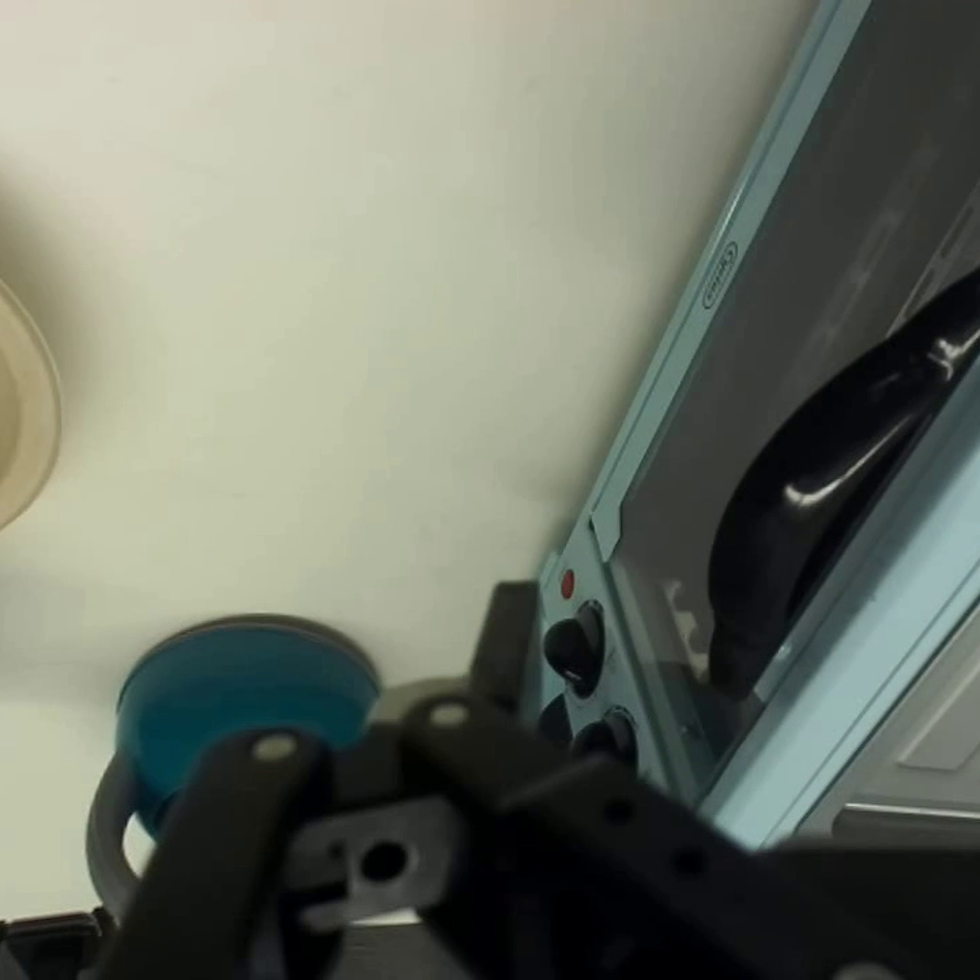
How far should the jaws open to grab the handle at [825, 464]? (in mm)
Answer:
28mm
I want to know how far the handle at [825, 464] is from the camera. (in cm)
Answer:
23.6cm
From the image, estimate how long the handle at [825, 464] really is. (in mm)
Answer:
110mm
